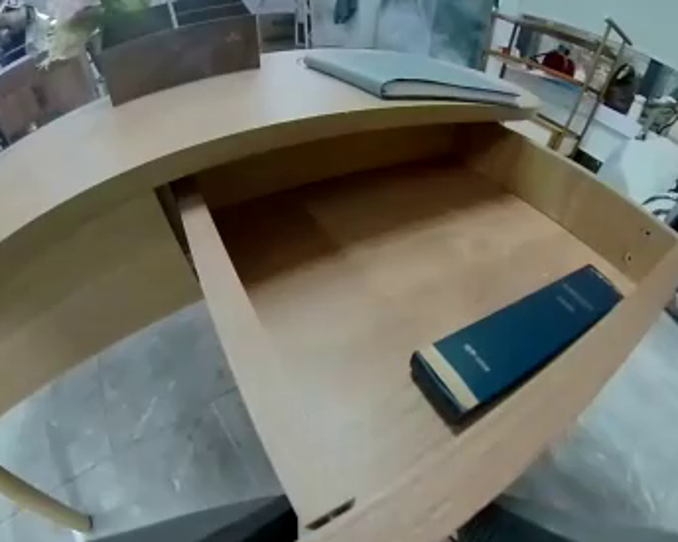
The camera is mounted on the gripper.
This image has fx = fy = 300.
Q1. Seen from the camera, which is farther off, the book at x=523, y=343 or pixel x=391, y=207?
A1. pixel x=391, y=207

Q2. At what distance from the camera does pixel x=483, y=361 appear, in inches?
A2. 5.1

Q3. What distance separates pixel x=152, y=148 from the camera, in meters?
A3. 0.164

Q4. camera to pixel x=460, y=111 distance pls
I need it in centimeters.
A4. 23.2

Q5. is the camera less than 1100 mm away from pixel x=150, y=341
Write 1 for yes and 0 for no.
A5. 1

